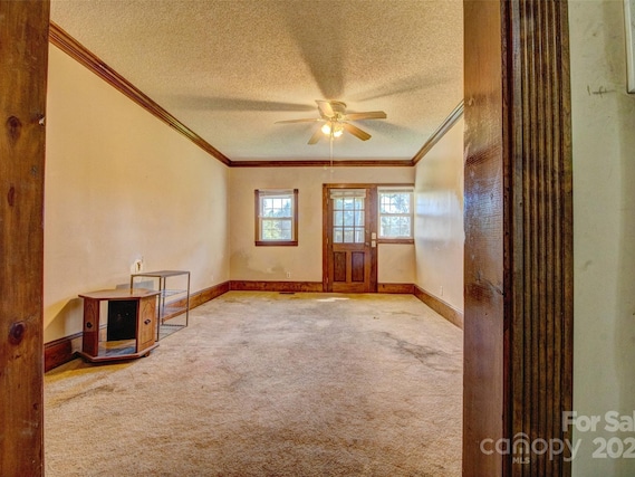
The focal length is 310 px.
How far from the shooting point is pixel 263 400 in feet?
6.44

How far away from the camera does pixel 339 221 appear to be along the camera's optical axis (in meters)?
6.27

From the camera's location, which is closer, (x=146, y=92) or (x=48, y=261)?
(x=48, y=261)

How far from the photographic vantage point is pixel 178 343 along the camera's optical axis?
310 cm

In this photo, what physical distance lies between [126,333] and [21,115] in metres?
2.92

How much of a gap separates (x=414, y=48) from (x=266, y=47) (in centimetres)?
120

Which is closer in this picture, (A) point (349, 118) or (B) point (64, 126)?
(B) point (64, 126)

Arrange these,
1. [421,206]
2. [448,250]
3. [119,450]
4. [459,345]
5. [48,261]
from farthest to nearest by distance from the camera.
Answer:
[421,206] > [448,250] > [459,345] > [48,261] > [119,450]

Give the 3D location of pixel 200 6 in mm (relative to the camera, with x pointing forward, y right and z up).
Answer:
(2067, -781, 1550)

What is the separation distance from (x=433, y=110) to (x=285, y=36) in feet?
6.97

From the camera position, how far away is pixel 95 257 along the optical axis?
9.41 feet

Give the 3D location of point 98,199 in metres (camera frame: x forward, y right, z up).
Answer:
(2.90, -2.04, 0.37)

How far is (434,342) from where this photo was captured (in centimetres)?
321

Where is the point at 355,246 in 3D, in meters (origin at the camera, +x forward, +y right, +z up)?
(6.19, 0.76, -0.15)

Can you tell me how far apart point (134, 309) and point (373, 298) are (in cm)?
388

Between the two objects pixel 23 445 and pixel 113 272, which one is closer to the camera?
pixel 23 445

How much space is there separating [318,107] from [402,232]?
3448mm

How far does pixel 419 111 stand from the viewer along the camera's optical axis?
3745mm

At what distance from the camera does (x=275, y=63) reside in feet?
8.90

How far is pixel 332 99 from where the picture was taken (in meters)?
3.37

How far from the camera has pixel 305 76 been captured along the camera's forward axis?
9.62ft

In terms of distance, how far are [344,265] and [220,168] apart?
3.06 meters

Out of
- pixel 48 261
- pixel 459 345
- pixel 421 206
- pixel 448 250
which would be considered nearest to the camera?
pixel 48 261
